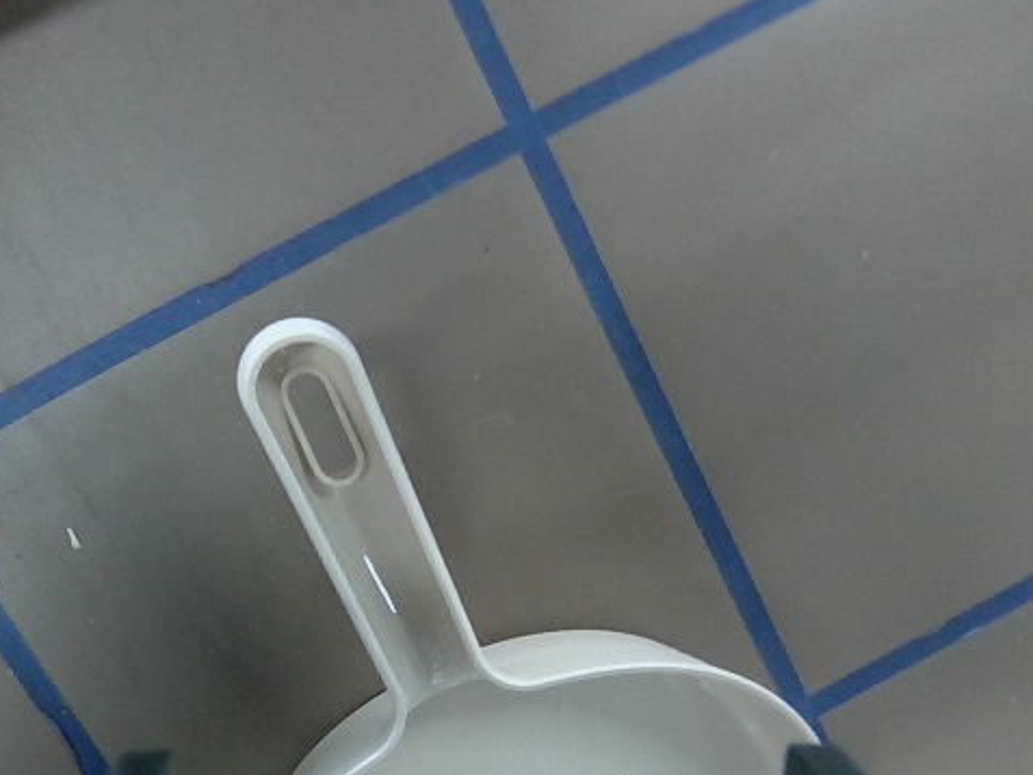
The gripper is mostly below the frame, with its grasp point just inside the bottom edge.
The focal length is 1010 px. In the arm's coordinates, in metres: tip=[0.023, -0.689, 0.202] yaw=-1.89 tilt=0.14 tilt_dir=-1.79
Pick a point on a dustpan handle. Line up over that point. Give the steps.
Dustpan handle: at (304, 382)
Spot straight below the gripper: (371, 511)
Gap right in the image ≈ -0.022 m
Gap up in the image ≈ 0.045 m
Image right, in the arm's axes = (cos(yaw), sin(yaw)) = (cos(-1.89), sin(-1.89)) = (-0.314, -0.949)
Image up, in the arm's axes = (-sin(yaw), cos(yaw)) = (0.949, -0.314)
Move = gap right · image right + gap up · image up = -0.022 · (-0.314, -0.949) + 0.045 · (0.949, -0.314) = (0.050, 0.007) m
Goal = tip + move = (0.023, -0.689) + (0.050, 0.007) = (0.073, -0.682) m
Length of the move = √(0.050² + 0.007²) = 0.050 m
Lined up before the move (within 0.02 m)? 0.050 ≥ 0.02, so no
